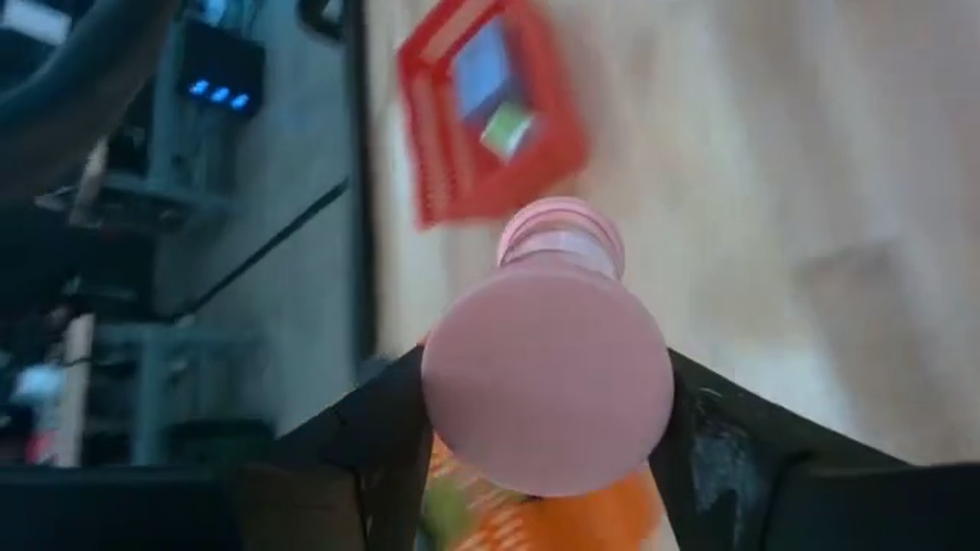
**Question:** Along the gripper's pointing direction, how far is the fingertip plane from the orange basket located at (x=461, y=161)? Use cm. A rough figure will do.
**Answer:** approximately 27 cm

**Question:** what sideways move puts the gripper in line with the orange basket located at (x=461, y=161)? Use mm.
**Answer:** left 34 mm

